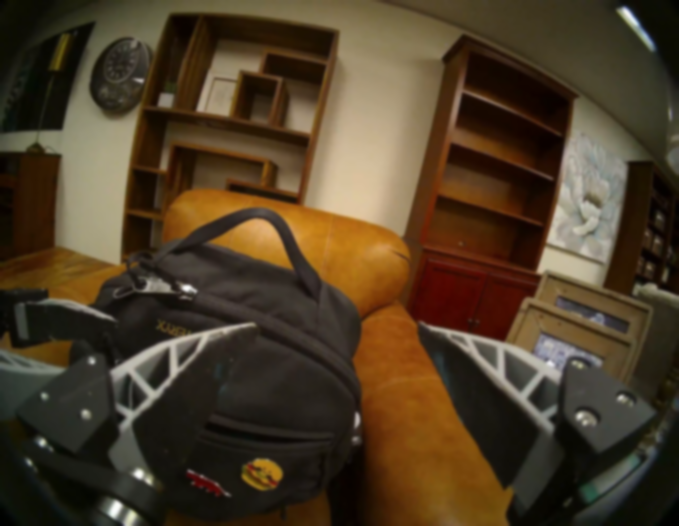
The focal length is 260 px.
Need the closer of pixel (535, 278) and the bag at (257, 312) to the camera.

bag at (257, 312)

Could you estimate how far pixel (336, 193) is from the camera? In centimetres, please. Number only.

179.0

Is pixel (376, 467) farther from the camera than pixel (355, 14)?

no

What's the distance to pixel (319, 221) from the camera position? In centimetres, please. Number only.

82.9

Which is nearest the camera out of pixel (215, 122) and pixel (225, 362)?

pixel (225, 362)

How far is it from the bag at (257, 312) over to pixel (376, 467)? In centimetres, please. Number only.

30.4

